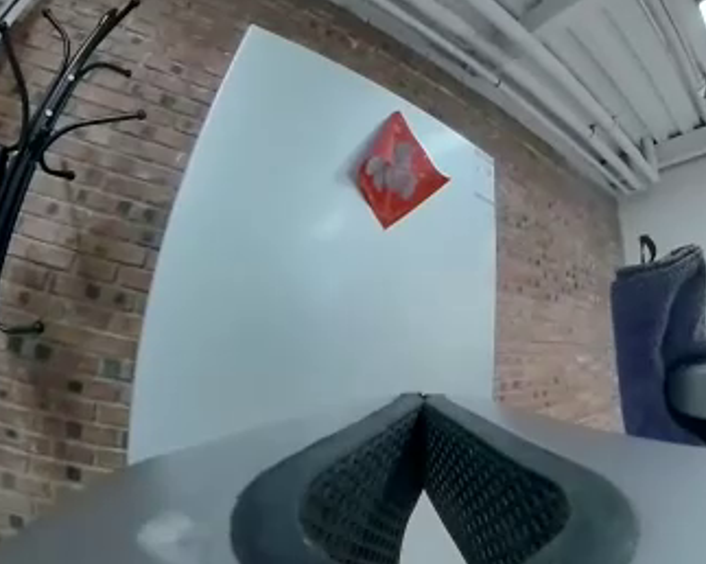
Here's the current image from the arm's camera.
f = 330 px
What depth would a depth sensor at the camera report for point <516, 363>? 1.47 m
How far back from the lens is point <665, 250>? 2.03 m
Answer this for the image: point <680, 158> closer to the camera than point <534, 1>? Reply YES or NO. NO
From where this photo was taken, how far away is point <427, 66>? 1.42 m
